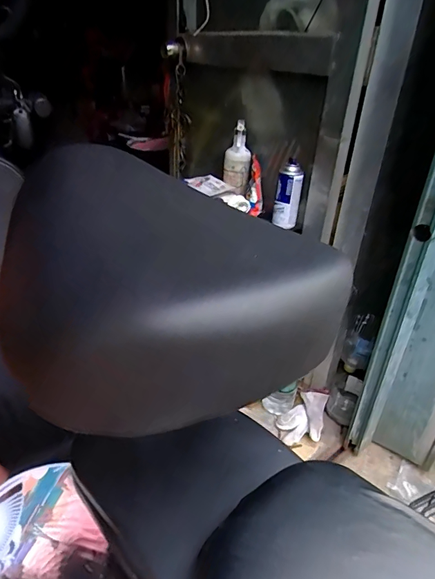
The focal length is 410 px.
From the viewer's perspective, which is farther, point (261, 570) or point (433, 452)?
point (433, 452)

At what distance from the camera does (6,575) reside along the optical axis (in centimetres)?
40.6

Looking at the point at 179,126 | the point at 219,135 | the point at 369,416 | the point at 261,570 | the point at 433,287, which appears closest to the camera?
the point at 261,570

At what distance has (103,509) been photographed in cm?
30.8

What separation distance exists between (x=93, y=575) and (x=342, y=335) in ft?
2.84

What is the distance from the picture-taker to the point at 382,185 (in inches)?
40.82

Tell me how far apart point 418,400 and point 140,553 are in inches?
34.01

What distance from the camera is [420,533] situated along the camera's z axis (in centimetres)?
26.3

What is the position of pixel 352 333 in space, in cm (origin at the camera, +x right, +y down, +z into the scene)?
(37.3, 12.1, 112.0)

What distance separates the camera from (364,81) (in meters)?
0.80

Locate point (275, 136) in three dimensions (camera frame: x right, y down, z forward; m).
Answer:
(0.145, -0.381, 1.010)

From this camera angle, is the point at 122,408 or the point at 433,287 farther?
the point at 433,287

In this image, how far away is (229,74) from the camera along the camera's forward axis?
42.49 inches

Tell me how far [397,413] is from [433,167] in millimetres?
598

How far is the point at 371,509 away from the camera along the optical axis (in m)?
0.27

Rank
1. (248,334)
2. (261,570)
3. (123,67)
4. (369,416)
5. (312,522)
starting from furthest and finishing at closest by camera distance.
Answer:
(123,67)
(369,416)
(312,522)
(261,570)
(248,334)

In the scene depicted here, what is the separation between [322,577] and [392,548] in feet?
0.17

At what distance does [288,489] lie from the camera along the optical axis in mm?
281

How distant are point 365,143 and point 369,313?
0.47 meters

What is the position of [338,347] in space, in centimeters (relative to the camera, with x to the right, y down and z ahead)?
(33.5, 16.1, 111.9)

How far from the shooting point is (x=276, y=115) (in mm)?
991

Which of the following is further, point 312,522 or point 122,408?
point 312,522

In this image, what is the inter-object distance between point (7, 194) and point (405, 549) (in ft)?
2.52
